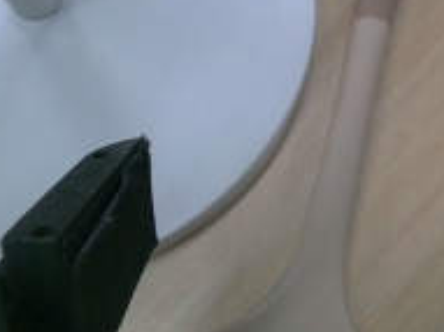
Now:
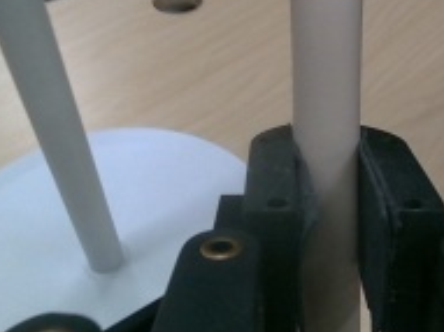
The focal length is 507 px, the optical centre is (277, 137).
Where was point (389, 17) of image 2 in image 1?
out of view
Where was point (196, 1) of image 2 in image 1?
out of view
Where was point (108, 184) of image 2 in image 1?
out of view
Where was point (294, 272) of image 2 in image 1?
on the gripper
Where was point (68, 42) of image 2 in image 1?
out of view
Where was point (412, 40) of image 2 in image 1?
out of view
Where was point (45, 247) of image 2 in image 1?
out of view
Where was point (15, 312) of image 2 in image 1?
out of view
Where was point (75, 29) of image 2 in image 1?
out of view
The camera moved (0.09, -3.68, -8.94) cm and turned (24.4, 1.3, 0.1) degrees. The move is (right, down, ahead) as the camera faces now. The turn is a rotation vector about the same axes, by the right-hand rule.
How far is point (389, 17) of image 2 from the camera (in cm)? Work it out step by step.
In image 1: out of view, so can't triangulate
Estimated depth ~ 49.3 cm
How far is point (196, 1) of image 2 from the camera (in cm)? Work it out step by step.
In image 1: out of view, so can't triangulate
Estimated depth ~ 49.4 cm
